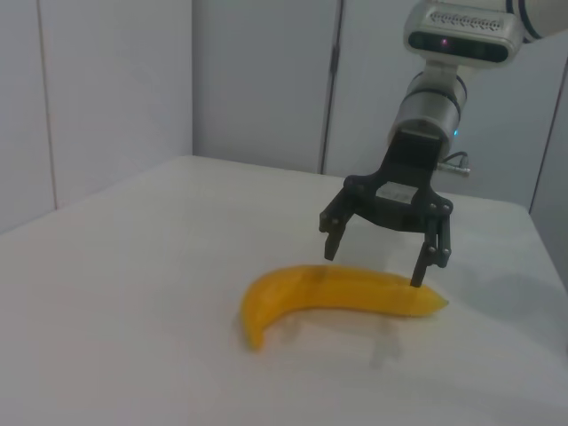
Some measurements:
In this photo, of the spot at column 361, row 304 and the spot at column 253, row 231, the one closer to the camera is the spot at column 361, row 304.
Judging by eye, the spot at column 508, row 211 is 83 centimeters from the camera.
The nearer to the camera, of the spot at column 515, row 269 and the banana at pixel column 337, row 296, is the banana at pixel column 337, row 296.
Looking at the spot at column 560, row 357 and the spot at column 370, row 136, the one further back is the spot at column 370, row 136.
The photo places the spot at column 102, row 248 at a depth of 60 centimeters.
Taking depth into account, the spot at column 560, row 357 and the banana at pixel column 337, row 296 are 19 centimeters apart.
